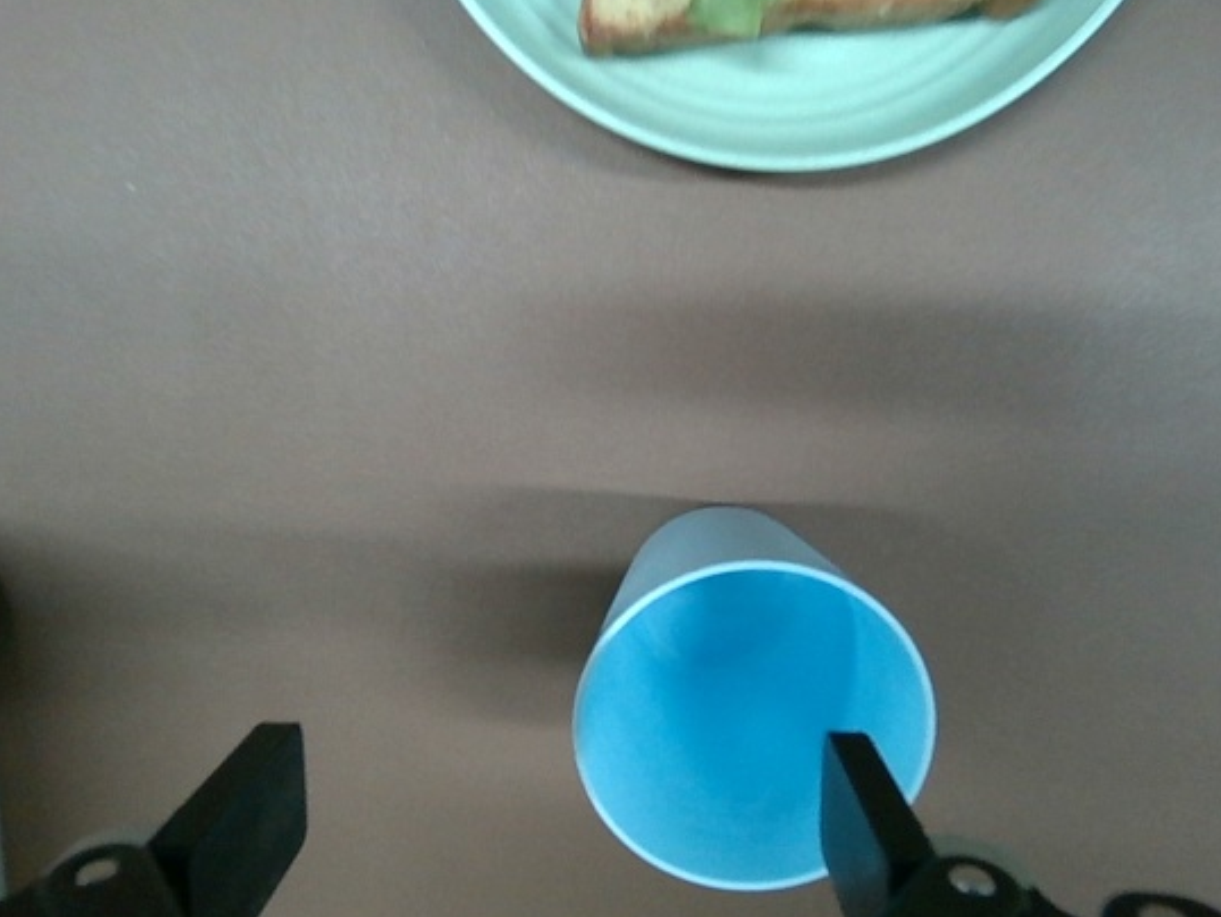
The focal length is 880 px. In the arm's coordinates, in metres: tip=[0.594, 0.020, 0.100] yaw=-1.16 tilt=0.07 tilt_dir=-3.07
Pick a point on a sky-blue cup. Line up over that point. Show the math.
Sky-blue cup: pixel (740, 650)
Spot straight below the gripper: (577, 701)
Gap right in the picture ≈ 0.043 m
Gap up in the picture ≈ -0.018 m (measured parallel to the ground, though from here the point appears above the landing spot)
Picture right, in the arm's axes = (cos(yaw), sin(yaw)) = (cos(-1.16), sin(-1.16)) = (0.399, -0.917)
Picture up, in the arm's axes = (-sin(yaw), cos(yaw)) = (0.917, 0.399)
Move = gap right × picture right + gap up × picture up = 0.043 × (0.399, -0.917) + (-0.018) × (0.917, 0.399) = (0.001, -0.047) m
Target = tip + move = (0.594, 0.020) + (0.001, -0.047) = (0.595, -0.027) m
Length of the move = √(0.001² + (-0.047)²) = 0.047 m
Lined up before the move (within 0.02 m)? 0.047 ≥ 0.02, so no
